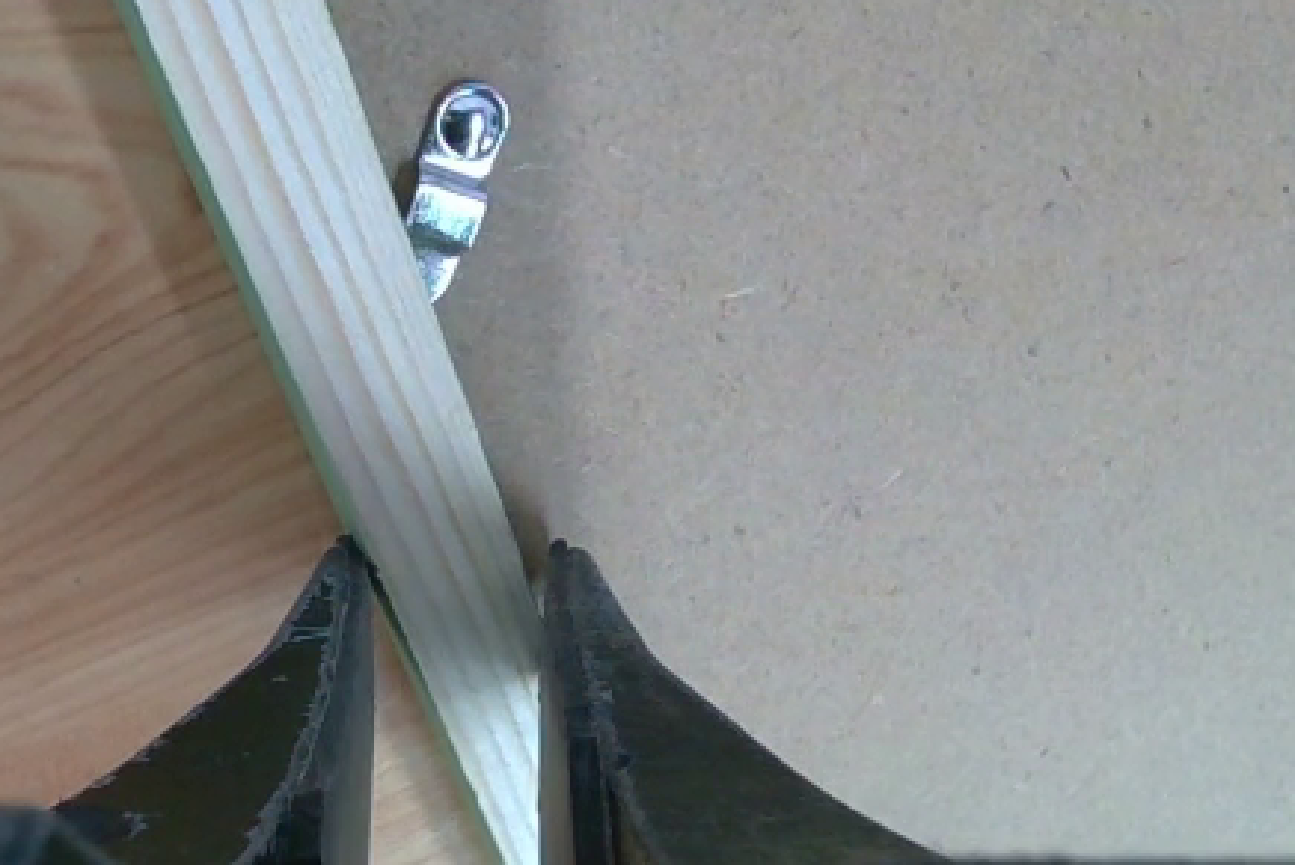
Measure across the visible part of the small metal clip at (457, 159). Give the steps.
True span ≈ 2.1 cm
Edge pixels: (423, 278), (479, 84)
Span in pixels = sqrt((479 - 423)^2 + (278 - 84)^2) = 202 px
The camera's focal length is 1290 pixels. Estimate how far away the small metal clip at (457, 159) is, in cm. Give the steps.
Depth = focal length * true span / span in pixels = 1290 * 2.1 / 202 = 13.4 cm
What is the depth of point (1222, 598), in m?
0.21
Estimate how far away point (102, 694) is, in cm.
15.0
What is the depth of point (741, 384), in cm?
15.6
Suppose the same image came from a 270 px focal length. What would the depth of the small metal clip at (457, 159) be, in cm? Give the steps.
Depth = focal length * true span / span in pixels = 270 * 2.1 / 202 = 2.8 cm
